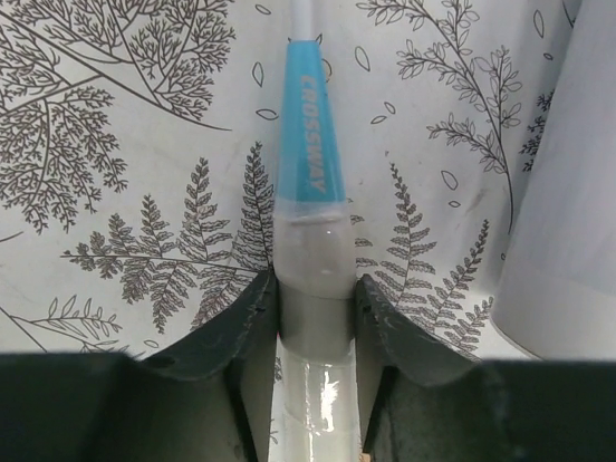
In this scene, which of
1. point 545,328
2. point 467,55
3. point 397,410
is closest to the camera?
point 397,410

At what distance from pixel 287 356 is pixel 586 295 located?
0.290 feet

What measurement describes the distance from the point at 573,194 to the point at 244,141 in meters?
0.097

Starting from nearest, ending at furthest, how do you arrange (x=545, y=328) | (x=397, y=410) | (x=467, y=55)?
(x=397, y=410)
(x=545, y=328)
(x=467, y=55)

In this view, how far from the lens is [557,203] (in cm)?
12.0

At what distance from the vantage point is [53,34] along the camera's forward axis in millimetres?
122

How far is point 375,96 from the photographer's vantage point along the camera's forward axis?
141mm

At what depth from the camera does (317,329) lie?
135 mm

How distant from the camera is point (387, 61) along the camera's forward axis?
138 millimetres

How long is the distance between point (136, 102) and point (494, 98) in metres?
0.117

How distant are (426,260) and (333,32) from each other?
0.279 feet

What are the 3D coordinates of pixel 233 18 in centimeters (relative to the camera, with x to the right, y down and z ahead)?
(-2.2, -6.3, 12.8)

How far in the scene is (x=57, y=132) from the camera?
0.130 m

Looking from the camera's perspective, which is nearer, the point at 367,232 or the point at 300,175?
the point at 300,175

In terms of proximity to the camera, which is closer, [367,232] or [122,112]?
[122,112]

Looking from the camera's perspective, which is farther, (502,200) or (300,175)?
(502,200)

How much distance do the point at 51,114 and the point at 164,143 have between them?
32 mm

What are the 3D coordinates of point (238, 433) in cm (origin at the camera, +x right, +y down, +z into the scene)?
(-1.3, 3.9, 8.4)

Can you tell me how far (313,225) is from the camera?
0.130 meters

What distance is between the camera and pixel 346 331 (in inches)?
5.43

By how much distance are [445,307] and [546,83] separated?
3.49 inches

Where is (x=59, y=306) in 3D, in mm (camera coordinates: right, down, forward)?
(-81, 25, 144)

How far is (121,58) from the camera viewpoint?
127 mm
